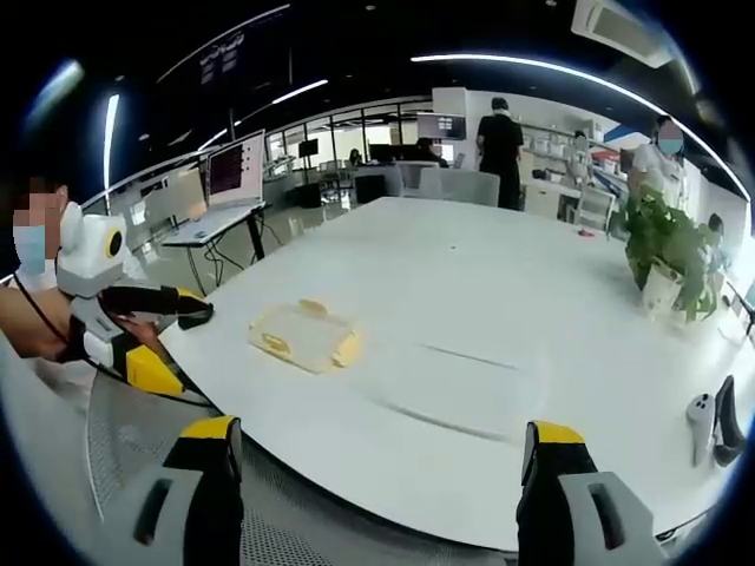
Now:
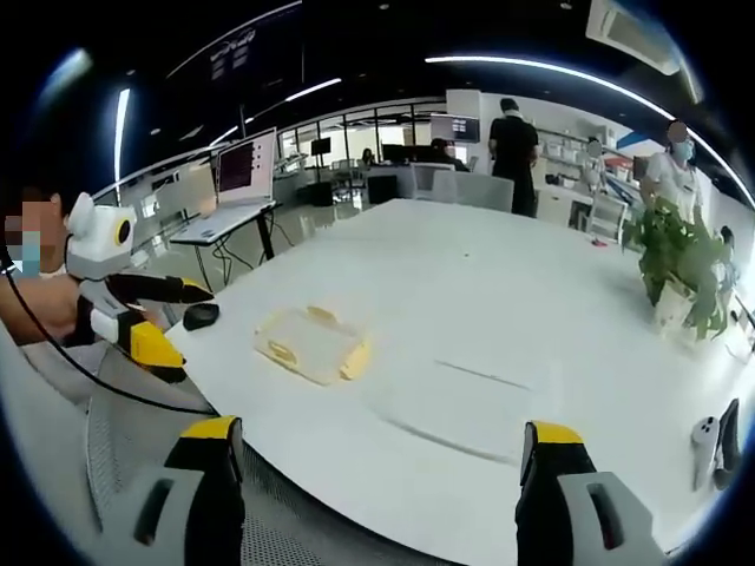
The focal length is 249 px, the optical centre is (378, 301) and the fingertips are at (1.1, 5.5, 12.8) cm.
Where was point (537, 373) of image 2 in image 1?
[525, 355]
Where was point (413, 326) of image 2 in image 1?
[402, 314]
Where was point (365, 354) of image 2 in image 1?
[356, 342]
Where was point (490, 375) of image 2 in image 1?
[479, 358]
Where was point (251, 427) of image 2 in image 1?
[249, 419]
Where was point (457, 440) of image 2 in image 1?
[452, 420]
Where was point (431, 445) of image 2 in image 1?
[427, 426]
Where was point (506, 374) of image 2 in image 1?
[495, 356]
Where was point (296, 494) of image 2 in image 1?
[295, 481]
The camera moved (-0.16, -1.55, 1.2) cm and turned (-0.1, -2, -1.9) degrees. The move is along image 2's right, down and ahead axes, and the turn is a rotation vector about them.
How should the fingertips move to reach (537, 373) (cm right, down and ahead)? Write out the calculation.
Match in image 1: (525, 355)
Lens distortion: too large to triangulate
Depth by eye ≈ 28.5 cm
Right of the camera ≈ 22.1 cm
Down from the camera ≈ 9.9 cm
Offset = (right, down, depth) - fingertips = (22.1, 9.9, 28.5) - (1.1, 5.5, 12.8) = (21.0, 4.4, 15.7) cm
Between the fingers? no
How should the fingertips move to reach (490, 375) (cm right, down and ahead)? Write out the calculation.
Match in image 1: (479, 358)
Lens distortion: too large to triangulate
Depth by eye ≈ 29.6 cm
Right of the camera ≈ 14.8 cm
Down from the camera ≈ 9.8 cm
Offset = (right, down, depth) - fingertips = (14.8, 9.8, 29.6) - (1.1, 5.5, 12.8) = (13.7, 4.3, 16.8) cm
Between the fingers? no
